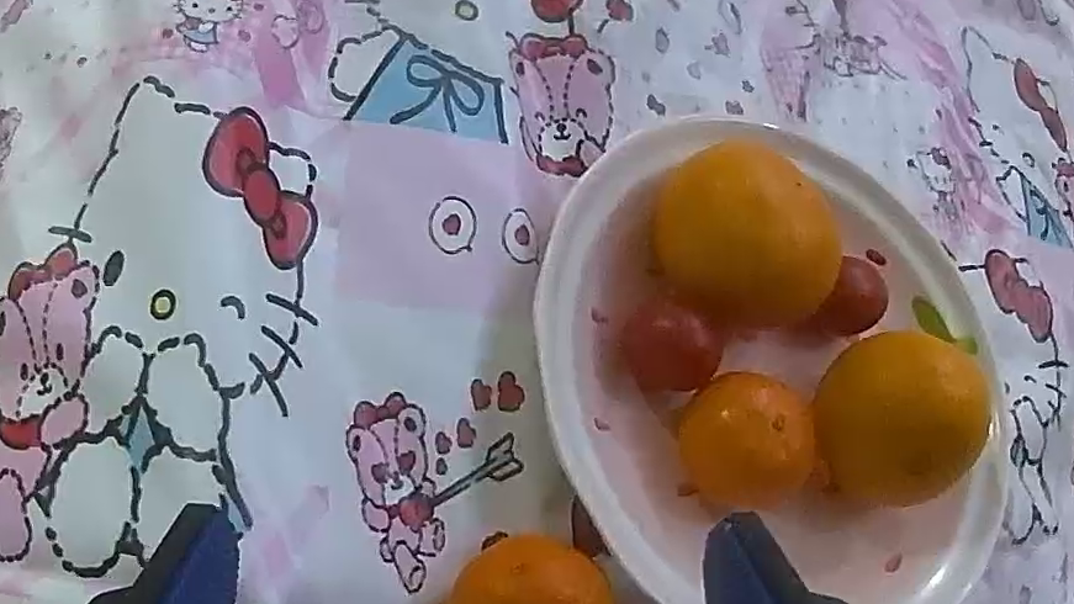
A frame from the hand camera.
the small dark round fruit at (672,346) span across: 3 cm.
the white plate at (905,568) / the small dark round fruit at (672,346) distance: 12 cm.
